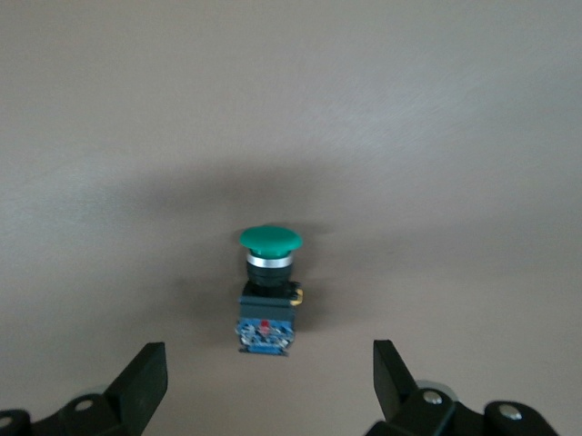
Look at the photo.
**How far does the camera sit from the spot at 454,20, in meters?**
0.208m

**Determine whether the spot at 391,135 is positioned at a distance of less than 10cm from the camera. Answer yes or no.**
no

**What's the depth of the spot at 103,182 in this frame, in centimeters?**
23.3cm

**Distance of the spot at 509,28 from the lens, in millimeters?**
207mm

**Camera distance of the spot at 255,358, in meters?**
0.254m

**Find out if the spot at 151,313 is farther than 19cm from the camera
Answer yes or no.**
yes

